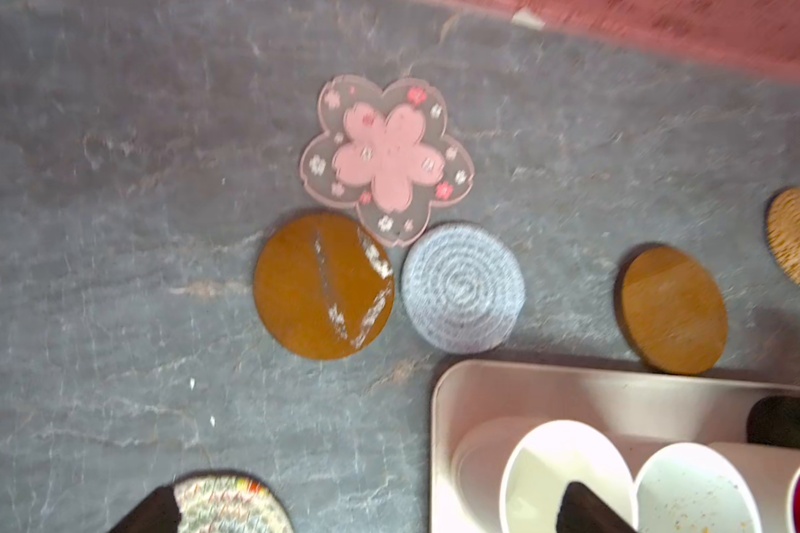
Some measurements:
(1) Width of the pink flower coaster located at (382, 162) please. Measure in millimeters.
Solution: I'd estimate 150mm.
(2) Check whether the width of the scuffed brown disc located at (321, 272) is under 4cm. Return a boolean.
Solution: False
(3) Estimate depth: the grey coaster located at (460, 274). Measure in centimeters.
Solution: The depth is 35.3cm.
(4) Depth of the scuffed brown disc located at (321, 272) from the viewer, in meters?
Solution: The camera is 0.323m from the scuffed brown disc located at (321, 272).
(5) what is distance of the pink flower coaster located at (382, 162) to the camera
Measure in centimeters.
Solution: It's 36.5cm away.
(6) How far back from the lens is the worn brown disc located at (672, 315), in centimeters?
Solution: Close to 37.1cm.
